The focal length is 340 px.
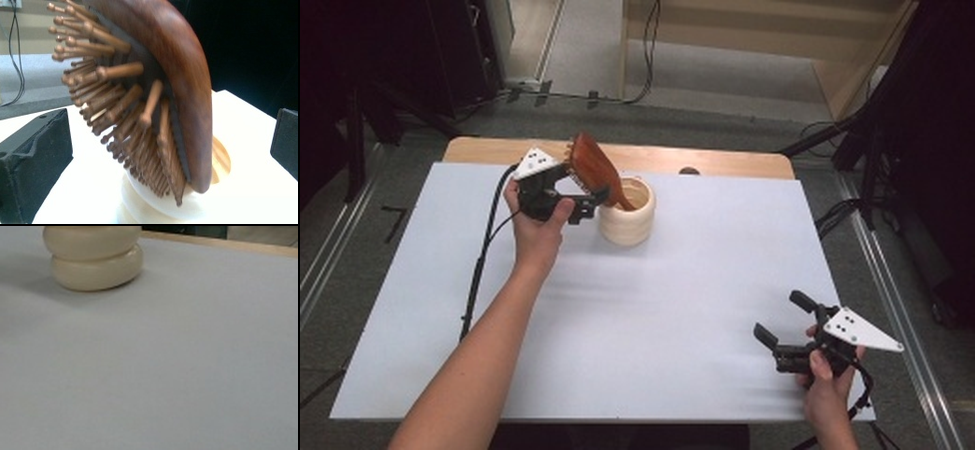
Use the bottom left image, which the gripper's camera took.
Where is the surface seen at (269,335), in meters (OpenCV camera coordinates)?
(0.090, -0.001, 0.264)

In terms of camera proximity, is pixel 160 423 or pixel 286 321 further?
pixel 286 321

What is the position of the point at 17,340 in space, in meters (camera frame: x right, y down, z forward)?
(-0.110, 0.002, 0.281)

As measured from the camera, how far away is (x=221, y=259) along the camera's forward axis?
419 millimetres

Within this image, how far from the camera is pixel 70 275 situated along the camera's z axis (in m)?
0.350

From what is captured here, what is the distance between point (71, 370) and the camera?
0.789 ft

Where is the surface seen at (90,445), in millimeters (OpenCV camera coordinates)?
(-31, 58, 180)

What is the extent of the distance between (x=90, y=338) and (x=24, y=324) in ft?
0.238

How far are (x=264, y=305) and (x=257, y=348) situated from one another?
0.228 feet

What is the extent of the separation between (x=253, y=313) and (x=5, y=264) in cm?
33.5

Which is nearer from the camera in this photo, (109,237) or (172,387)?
(172,387)

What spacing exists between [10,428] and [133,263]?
0.219 m

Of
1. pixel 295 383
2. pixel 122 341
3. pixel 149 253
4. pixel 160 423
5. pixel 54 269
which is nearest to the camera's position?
pixel 160 423

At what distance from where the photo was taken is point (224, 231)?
87.97 inches

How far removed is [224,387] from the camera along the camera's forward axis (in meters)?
0.216

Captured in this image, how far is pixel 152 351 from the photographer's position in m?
0.256

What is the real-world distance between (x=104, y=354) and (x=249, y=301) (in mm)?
145

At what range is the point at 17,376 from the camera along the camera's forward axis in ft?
0.780

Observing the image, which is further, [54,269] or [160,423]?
[54,269]

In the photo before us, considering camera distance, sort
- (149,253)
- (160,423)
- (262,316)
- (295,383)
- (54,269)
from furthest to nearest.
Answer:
(149,253), (54,269), (262,316), (295,383), (160,423)

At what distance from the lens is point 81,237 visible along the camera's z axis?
0.325 metres

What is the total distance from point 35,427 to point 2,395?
4.3cm

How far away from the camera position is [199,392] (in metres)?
0.213
